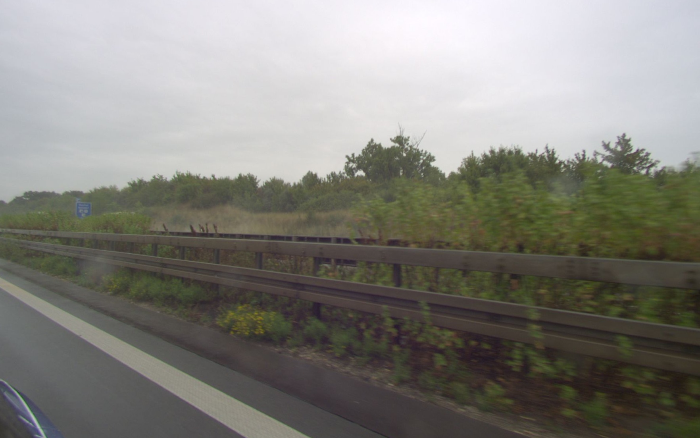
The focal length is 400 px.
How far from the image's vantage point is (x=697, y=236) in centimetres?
298

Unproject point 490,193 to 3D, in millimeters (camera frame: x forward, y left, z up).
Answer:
(34897, -12305, 2183)

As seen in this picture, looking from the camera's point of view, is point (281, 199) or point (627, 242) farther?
point (281, 199)

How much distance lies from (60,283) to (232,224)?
41733 millimetres

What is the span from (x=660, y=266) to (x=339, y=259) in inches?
122

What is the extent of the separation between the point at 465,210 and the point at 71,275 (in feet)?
88.6

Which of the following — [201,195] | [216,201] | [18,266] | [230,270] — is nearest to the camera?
[230,270]

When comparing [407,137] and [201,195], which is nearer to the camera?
[407,137]

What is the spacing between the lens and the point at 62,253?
36.3 ft

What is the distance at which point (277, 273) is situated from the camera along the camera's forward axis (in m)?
10.9

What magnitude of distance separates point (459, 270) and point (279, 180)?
73.0 m

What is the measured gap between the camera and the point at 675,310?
9.69 feet

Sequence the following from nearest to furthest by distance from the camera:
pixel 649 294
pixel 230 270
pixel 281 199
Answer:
pixel 649 294 < pixel 230 270 < pixel 281 199

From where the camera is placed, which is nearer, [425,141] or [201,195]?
[425,141]

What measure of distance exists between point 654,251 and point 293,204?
58.1 metres

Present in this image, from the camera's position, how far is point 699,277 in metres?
2.77

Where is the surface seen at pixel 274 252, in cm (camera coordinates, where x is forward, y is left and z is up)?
(571, 110, -47)

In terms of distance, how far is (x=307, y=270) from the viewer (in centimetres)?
905

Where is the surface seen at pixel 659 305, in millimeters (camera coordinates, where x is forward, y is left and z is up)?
(2996, -2302, -627)

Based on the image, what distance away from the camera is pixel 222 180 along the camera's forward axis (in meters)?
70.7

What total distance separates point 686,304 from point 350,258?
122 inches

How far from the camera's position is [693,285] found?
2797 millimetres

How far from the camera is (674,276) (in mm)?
2869
